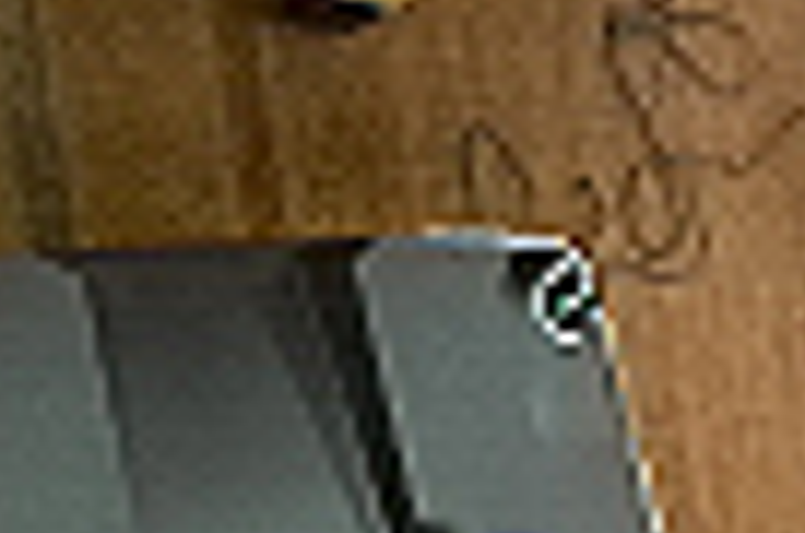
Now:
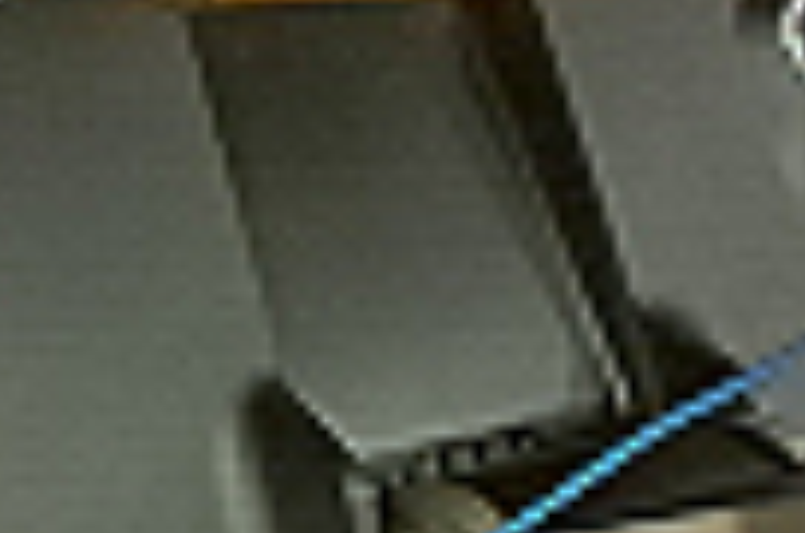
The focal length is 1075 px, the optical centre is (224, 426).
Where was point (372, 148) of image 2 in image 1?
[222, 382]
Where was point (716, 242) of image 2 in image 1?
[479, 471]
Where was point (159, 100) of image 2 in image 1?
[61, 355]
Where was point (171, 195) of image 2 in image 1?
[67, 438]
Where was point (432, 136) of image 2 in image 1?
[269, 372]
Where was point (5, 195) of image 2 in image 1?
out of view
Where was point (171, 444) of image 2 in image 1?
out of view
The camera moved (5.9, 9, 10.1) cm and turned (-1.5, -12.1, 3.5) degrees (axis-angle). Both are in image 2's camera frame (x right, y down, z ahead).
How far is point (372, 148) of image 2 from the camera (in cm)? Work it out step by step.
Match in image 1: (222, 382)
Lens distortion: small
Without the rotation = (222, 382) rotated by (1.5, 12.1, -3.5) degrees = (449, 346)
Parallax in y = 346 - 148 = 198 px
Pixels from centre = 346 - 426 = -80 px
Depth = (focal length * move down - pixels from centre * move ahead) / parallax = (1075 * 9 - (-80) * 10.1) / 198 = (9675 - (-808)) / 198 = 10483 / 198 = 52.9 cm
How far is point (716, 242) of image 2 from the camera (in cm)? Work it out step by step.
Match in image 1: (479, 471)
Lens distortion: small
Without the rotation = (479, 471) rotated by (1.5, 12.1, -3.5) degrees = (737, 421)
Parallax in y = 421 - 242 = 179 px
Pixels from centre = 421 - 426 = -5 px
Depth = (focal length * move down - pixels from centre * move ahead) / parallax = (1075 * 9 - (-5) * 10.1) / 179 = (9675 - (-50.5)) / 179 = 9725.5 / 179 = 54.3 cm
